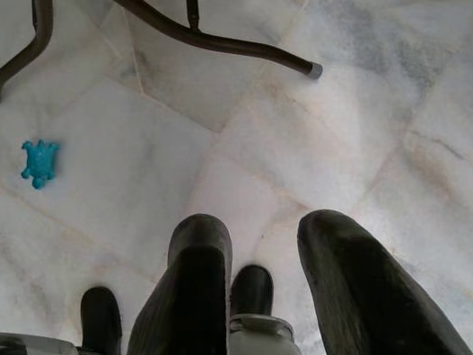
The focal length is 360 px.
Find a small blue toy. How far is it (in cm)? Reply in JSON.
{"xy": [40, 164], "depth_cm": 66.6}
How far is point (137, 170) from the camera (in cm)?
66.9
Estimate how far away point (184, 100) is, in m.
0.67
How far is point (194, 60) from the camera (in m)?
0.68
